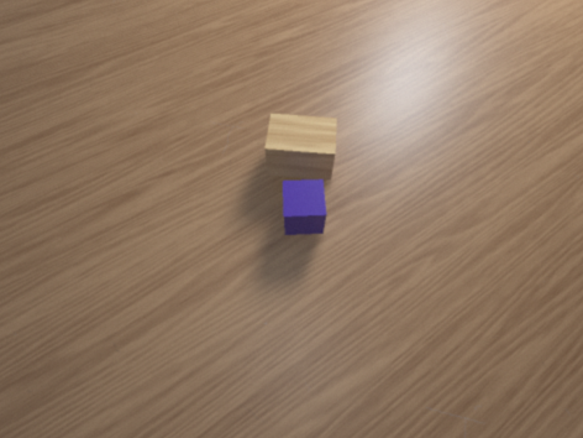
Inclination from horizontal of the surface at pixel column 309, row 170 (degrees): 90°
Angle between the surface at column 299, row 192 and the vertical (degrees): 90°
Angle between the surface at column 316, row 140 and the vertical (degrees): 90°
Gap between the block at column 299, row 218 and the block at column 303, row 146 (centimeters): 2.1 centimetres
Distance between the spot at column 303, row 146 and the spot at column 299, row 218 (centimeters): 5.9 centimetres
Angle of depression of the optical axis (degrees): 62°
